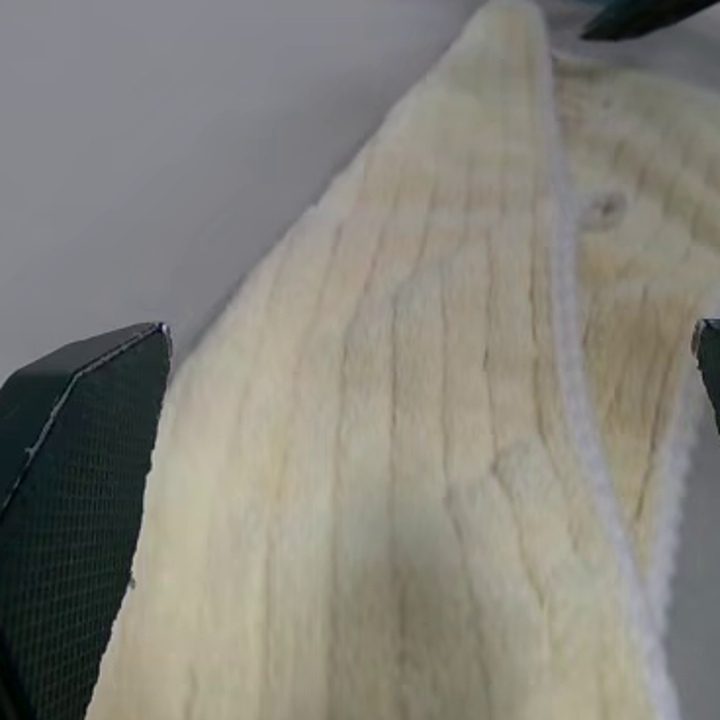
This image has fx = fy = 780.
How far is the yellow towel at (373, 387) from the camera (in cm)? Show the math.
Physical size ≈ 12.3 cm
Endpoints: (199, 349), (682, 456)
Size in the image = √((682 - 199)² + (456 - 349)²) = 495 px
Depth = focal length · physical size / size in the image = 780 · 12.3 / 495 = 19.4 cm
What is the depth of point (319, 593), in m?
0.145
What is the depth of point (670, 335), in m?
0.225
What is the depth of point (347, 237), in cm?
24.3
